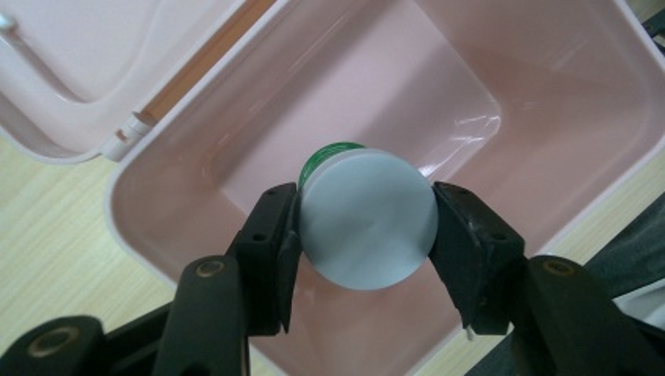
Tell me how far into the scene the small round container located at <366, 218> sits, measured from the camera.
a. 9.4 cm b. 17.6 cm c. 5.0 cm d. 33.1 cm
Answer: a.
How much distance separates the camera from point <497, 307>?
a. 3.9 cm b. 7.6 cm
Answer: b.
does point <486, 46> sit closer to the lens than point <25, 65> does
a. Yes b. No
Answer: b.
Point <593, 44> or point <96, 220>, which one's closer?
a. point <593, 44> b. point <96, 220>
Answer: a.
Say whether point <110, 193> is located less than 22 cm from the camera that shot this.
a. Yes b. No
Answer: a.
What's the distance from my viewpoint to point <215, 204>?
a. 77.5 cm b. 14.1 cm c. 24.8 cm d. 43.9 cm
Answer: c.
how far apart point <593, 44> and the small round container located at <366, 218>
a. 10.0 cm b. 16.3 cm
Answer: b.
